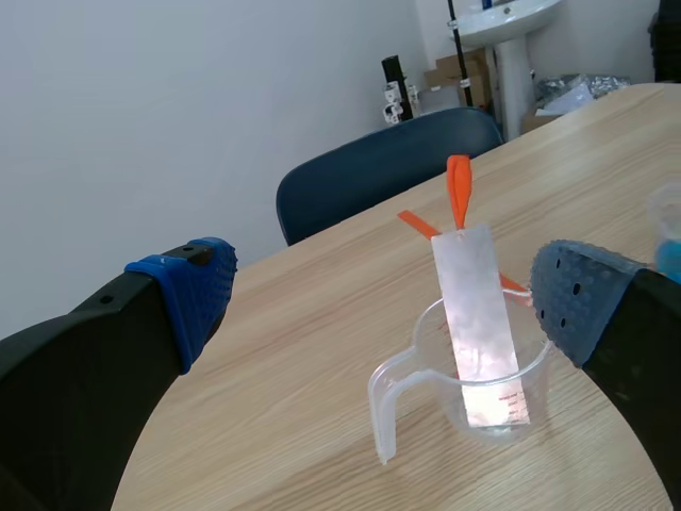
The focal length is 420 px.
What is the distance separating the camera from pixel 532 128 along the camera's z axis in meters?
2.19

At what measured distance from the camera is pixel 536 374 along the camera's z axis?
255 mm

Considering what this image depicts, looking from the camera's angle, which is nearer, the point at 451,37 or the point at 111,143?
the point at 111,143

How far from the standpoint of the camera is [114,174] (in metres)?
1.14

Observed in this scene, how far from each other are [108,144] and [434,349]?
1.14 metres

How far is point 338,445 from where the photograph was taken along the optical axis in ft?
1.14

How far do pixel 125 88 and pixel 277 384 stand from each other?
3.523ft

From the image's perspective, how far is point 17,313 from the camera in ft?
3.32

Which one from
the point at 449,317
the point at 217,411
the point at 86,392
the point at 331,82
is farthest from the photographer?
the point at 331,82

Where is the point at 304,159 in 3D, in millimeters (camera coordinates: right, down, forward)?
(-149, -394, 1589)

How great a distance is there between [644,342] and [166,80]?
1.37 metres

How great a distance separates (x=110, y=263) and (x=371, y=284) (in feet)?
3.07

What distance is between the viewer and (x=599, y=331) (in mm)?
90

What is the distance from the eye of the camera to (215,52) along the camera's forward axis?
4.261ft

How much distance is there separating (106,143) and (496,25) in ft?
6.15

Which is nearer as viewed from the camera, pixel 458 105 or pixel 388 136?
pixel 388 136

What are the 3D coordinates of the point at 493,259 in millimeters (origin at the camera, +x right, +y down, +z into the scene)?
(108, -3, 303)

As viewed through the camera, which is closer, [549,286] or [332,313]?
[549,286]

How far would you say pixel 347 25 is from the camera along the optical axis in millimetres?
1804

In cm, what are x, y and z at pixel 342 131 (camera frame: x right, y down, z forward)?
(-0.8, -55.8, 177.4)

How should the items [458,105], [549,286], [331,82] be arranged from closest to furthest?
[549,286] < [331,82] < [458,105]

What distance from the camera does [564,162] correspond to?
2.025 ft

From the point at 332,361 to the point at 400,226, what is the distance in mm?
261
